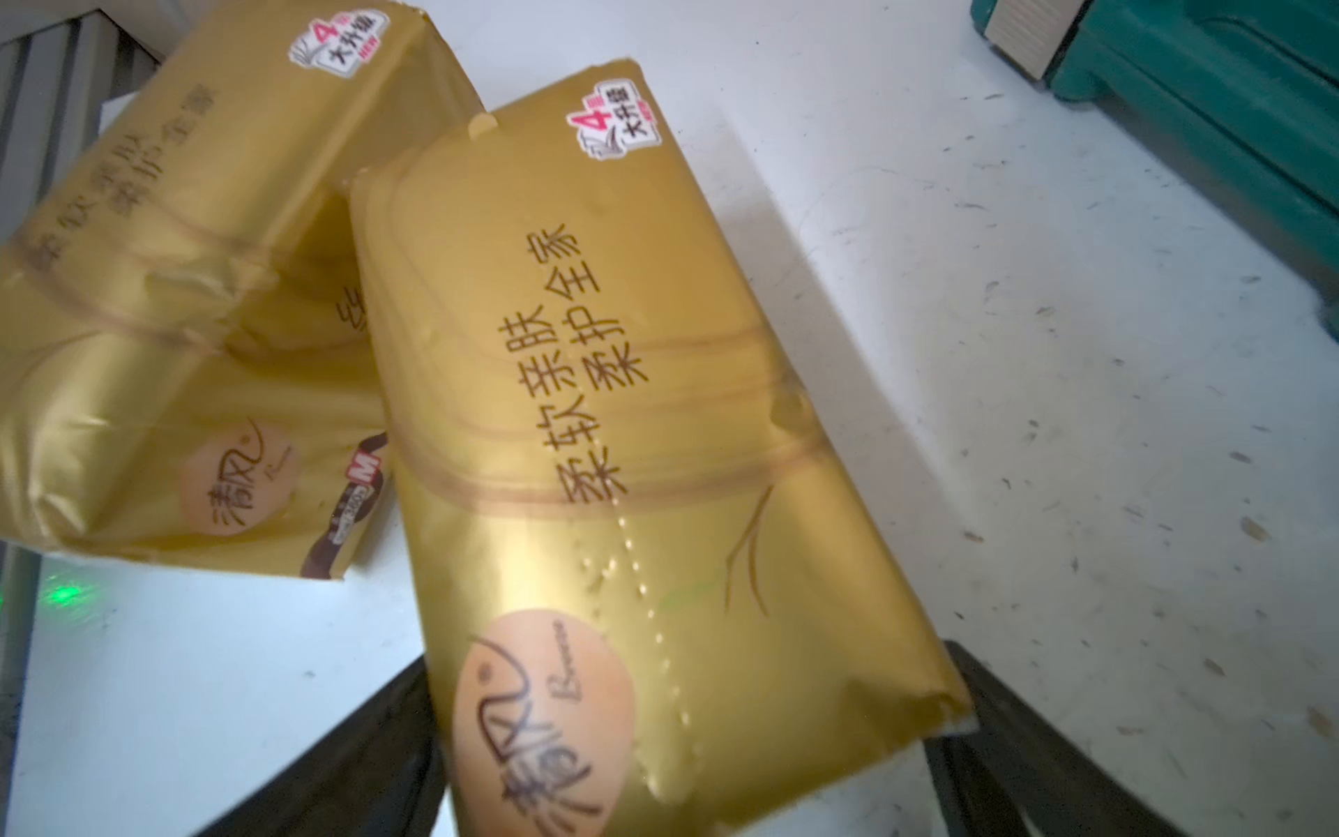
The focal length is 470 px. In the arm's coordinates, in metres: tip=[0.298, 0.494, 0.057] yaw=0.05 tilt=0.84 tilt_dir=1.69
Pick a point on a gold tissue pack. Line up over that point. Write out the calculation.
Gold tissue pack: pixel (617, 434)
Going straight down, the gripper lands at: (680, 677)
Offset right in the picture ≈ -0.008 m
Offset up in the picture ≈ 0.038 m
Picture right, in the arm's axes = (cos(yaw), sin(yaw)) = (cos(0.05), sin(0.05)) = (0.999, 0.050)
Picture up, in the arm's axes = (-sin(yaw), cos(yaw)) = (-0.050, 0.999)
Move = offset right × picture right + offset up × picture up = -0.008 × (0.999, 0.050) + 0.038 × (-0.050, 0.999) = (-0.010, 0.038) m
New position = tip + move = (0.298, 0.494) + (-0.010, 0.038) = (0.288, 0.532) m
Distance to move = √((-0.010)² + 0.038²) = 0.039 m
Lined up already (within 0.02 m)? 0.039 ≥ 0.02, so no
